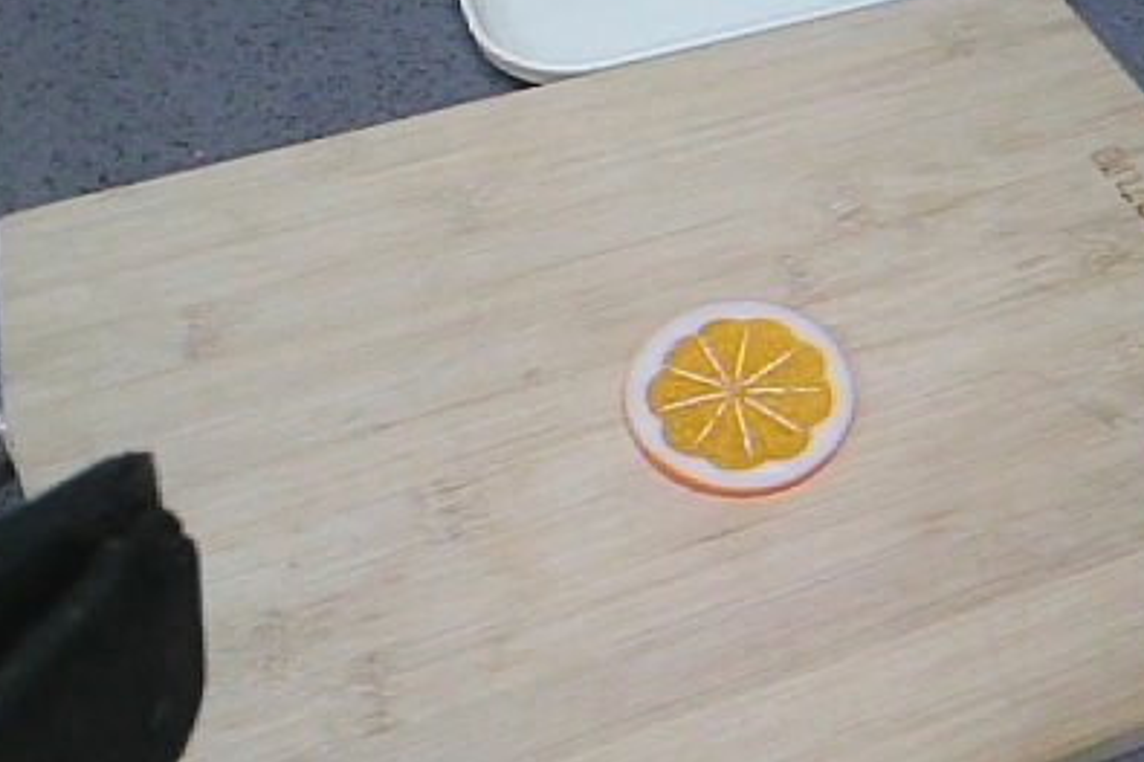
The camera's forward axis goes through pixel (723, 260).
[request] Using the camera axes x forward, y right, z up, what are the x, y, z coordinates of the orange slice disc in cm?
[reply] (35.2, 0.3, -3.2)
